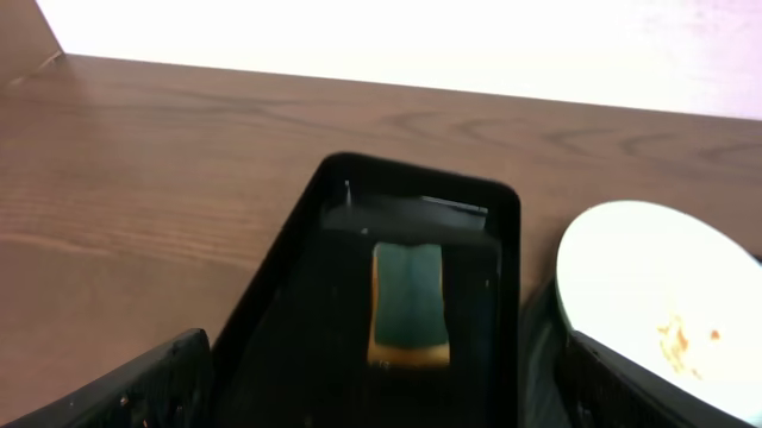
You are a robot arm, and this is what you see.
The Euclidean distance from the gripper fingertips to the sponge is 18.3 centimeters.
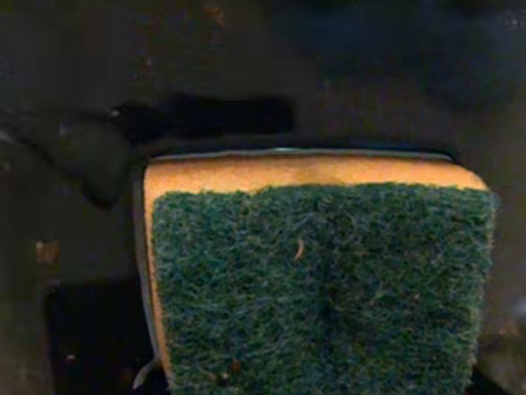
The Euclidean distance from the gripper fingertips to the green-and-yellow sponge seen at (324, 311) is 2.8 centimeters.
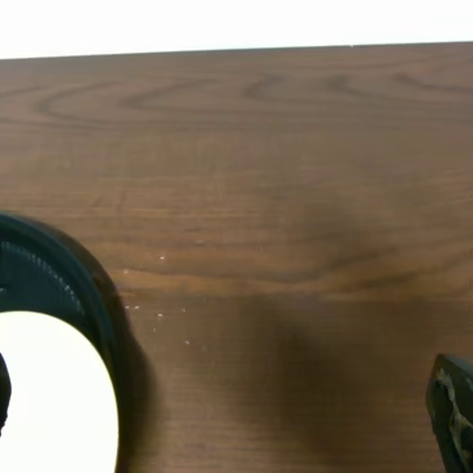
The Euclidean distance from the gripper fingertips to the yellow plate seen at (20, 394) is 22.3 centimeters.
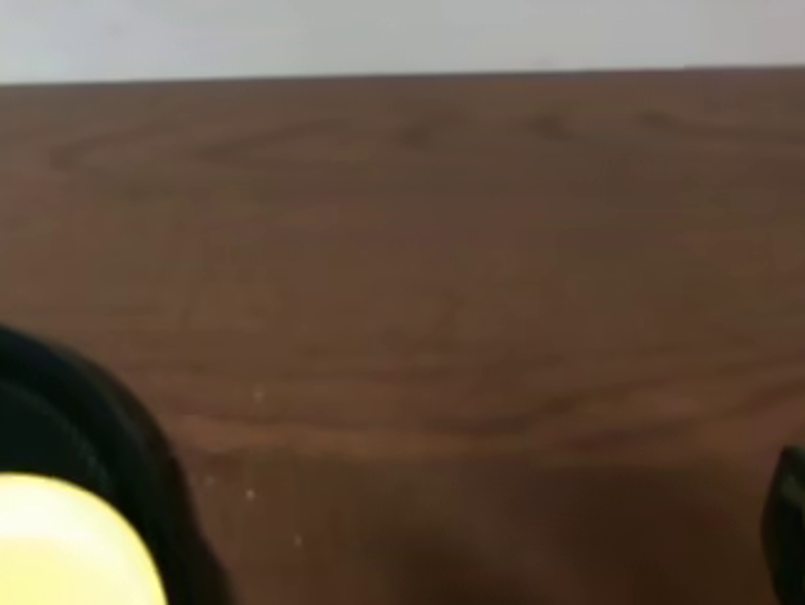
The Euclidean distance from the gripper fingertips to the yellow plate seen at (60, 571) is 22.9 centimeters.
